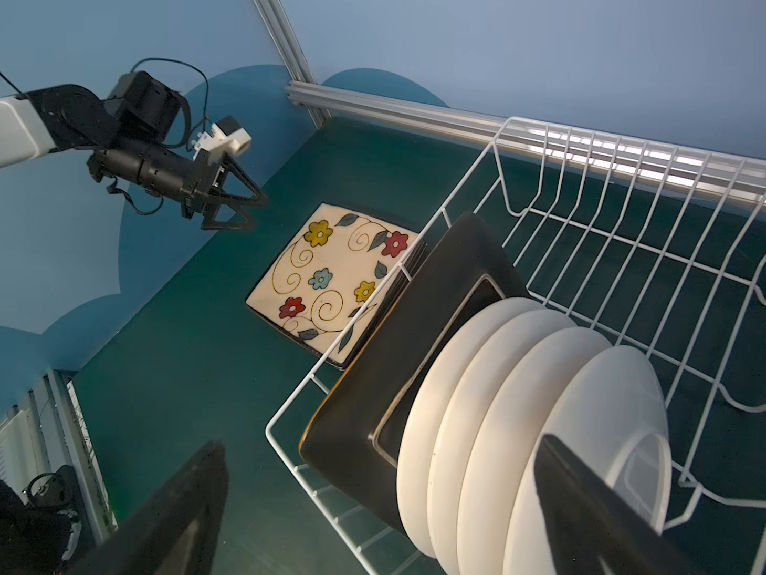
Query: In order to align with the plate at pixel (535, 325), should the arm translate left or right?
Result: Going by the photo, right.
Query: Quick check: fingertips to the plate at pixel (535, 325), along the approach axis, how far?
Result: 14.0 cm ahead.
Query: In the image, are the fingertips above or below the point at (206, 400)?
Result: In the image, the fingertips are below the point at (206, 400).
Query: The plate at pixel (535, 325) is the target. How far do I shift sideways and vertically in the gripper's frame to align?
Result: The gripper should go 11.4 cm to the right and 6.1 cm down.
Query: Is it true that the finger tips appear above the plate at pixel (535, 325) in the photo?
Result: No.
